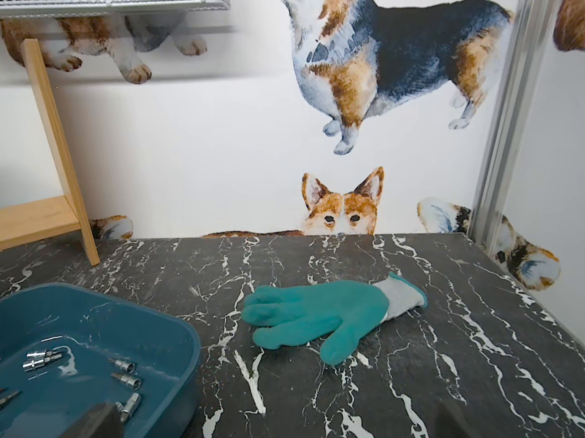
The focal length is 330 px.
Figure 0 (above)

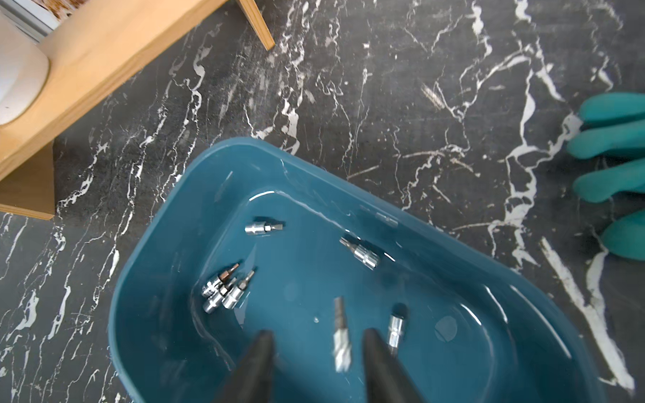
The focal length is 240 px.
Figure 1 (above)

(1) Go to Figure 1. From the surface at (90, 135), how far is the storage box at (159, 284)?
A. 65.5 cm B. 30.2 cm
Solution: B
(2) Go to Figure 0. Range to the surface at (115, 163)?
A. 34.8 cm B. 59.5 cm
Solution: B
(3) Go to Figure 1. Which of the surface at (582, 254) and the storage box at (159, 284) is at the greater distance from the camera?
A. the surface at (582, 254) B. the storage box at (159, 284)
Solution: B
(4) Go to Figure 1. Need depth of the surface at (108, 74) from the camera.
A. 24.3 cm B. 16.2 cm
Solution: A
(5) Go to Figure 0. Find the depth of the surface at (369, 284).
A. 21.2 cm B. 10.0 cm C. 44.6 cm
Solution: C
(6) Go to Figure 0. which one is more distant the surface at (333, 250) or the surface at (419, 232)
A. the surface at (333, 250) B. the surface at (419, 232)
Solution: B
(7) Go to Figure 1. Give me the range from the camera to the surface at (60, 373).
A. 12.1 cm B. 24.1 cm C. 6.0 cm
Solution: B
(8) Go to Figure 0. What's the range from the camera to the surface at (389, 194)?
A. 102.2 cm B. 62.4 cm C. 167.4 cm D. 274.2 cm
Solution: B
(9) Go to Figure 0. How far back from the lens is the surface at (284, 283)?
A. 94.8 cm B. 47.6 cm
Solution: B
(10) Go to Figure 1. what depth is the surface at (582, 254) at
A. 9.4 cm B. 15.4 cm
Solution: B
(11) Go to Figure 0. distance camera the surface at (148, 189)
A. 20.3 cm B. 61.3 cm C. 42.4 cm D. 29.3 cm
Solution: B
